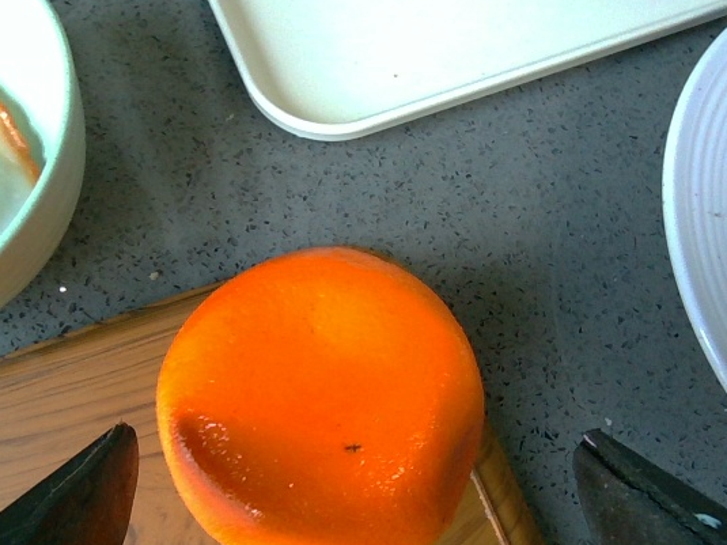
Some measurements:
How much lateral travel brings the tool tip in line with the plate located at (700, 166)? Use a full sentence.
In the left-right direction, the plate located at (700, 166) is displaced from the claw by 0.115 m right.
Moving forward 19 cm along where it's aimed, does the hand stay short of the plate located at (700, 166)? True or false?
false
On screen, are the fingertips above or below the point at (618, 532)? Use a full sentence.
In the frame, the fingertips are above the point at (618, 532).
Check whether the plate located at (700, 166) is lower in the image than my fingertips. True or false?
False.
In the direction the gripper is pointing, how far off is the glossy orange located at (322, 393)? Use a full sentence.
Projected onto the approach axis, the distance from the fingertips to the glossy orange located at (322, 393) comes to 0.006 m.
